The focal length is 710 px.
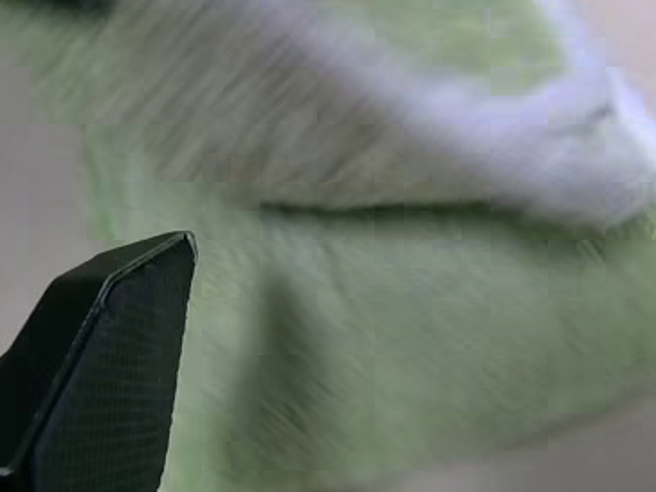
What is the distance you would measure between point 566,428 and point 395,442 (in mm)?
32

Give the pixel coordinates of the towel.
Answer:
[393,11]

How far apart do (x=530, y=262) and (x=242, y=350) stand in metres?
0.055

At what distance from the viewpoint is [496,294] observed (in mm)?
124

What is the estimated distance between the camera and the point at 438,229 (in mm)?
129

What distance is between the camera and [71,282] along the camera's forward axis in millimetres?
78

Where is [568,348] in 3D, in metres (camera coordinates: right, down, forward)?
(0.044, 0.019, 0.129)

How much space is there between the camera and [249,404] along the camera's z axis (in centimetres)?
13.1

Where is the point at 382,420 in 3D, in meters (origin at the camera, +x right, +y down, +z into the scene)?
(0.010, 0.031, 0.128)

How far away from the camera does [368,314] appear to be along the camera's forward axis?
5.05 inches

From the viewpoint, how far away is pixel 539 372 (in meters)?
0.129

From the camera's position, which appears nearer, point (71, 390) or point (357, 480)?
point (71, 390)

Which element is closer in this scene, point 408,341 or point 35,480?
point 35,480

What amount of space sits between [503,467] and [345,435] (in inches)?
1.17

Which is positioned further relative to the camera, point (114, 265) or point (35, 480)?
point (114, 265)

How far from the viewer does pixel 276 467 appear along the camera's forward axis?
0.130 m

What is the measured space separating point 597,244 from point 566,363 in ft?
0.074

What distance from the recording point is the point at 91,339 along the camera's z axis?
70mm
